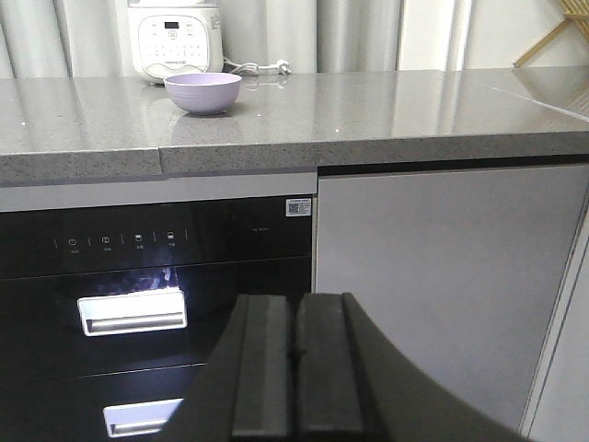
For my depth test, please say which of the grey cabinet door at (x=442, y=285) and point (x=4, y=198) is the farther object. The grey cabinet door at (x=442, y=285), I'd say.
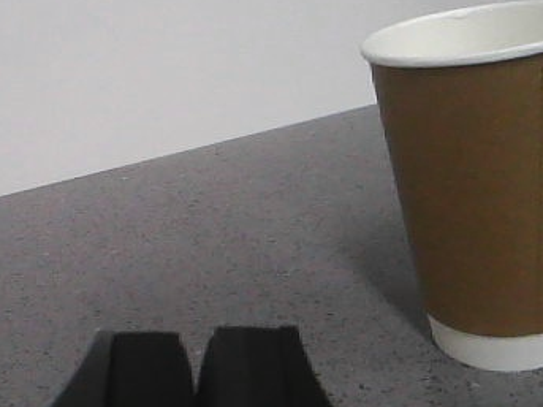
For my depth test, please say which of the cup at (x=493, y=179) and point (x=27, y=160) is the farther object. Point (x=27, y=160), I'd say.
